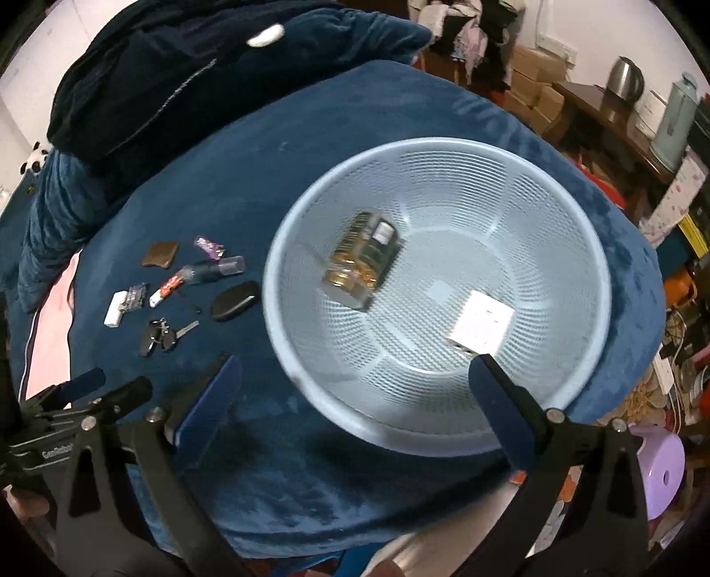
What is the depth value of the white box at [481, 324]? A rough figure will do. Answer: I'd say 0.19 m.
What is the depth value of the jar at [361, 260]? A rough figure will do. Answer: I'd say 0.23 m.
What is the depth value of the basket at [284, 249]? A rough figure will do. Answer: I'd say 0.21 m.
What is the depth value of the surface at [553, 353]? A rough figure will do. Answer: I'd say 0.15 m.
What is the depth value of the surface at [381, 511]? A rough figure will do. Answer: I'd say 0.17 m.
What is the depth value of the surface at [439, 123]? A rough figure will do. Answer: I'd say 0.37 m.
